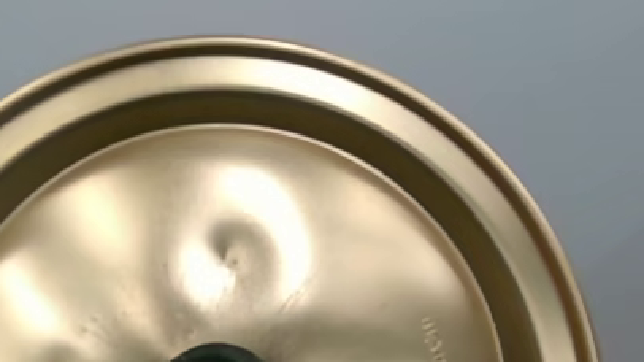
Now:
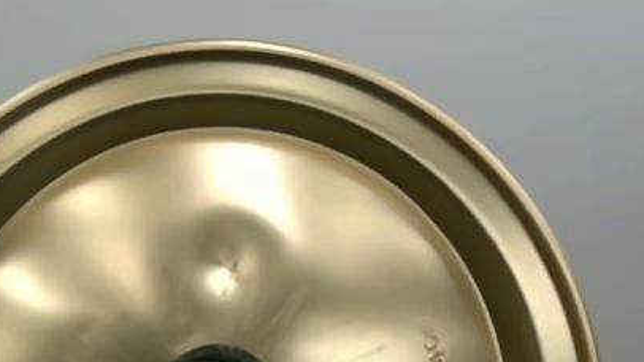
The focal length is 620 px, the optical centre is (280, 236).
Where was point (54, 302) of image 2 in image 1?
moved
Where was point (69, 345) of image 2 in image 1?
moved
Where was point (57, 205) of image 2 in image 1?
moved
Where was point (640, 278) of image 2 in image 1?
out of view
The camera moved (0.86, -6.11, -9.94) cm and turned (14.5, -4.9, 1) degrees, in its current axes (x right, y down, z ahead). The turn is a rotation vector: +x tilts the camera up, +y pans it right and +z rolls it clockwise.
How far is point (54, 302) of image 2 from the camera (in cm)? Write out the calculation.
Same point in image 1: it moved, so can't triangulate
Depth ≈ 15.0 cm
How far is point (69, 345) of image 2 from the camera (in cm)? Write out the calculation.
Same point in image 1: it moved, so can't triangulate
Depth ≈ 14.7 cm
